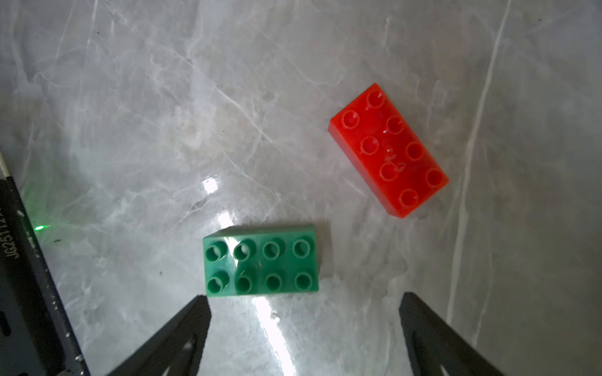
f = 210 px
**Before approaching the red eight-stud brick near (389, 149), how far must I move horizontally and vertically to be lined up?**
right 0.047 metres, up 0.054 metres

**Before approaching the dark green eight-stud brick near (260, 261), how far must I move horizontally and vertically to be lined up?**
left 0.022 metres, up 0.002 metres

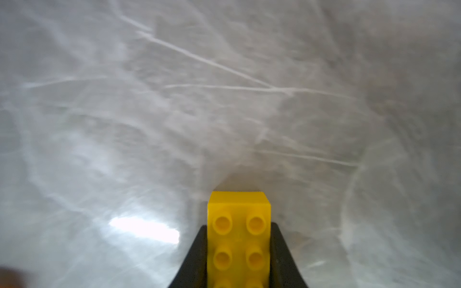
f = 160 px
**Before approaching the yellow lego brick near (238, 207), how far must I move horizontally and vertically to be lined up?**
right 0.004 metres, up 0.025 metres

